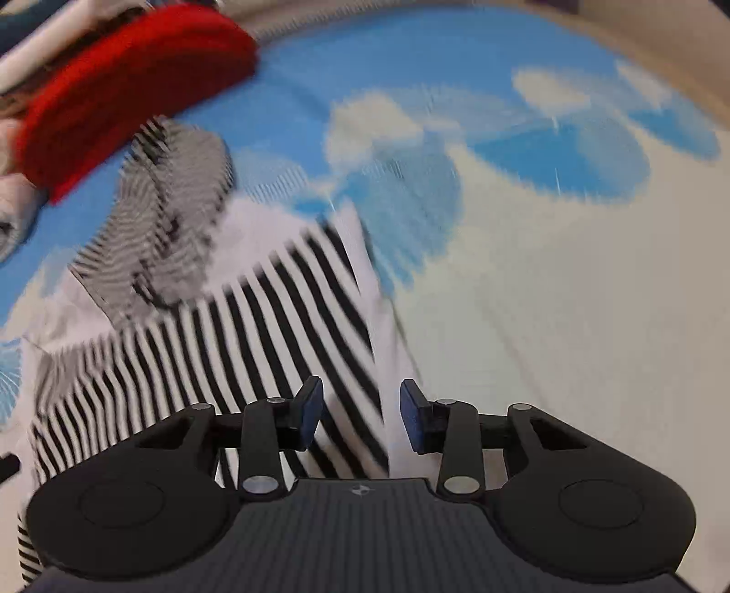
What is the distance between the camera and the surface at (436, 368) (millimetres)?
215mm
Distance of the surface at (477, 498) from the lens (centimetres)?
5.4cm
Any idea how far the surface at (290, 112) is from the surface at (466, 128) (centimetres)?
25.9cm
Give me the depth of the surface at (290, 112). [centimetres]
44.2cm
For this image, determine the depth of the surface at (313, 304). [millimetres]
248mm
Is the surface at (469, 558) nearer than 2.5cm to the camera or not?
No
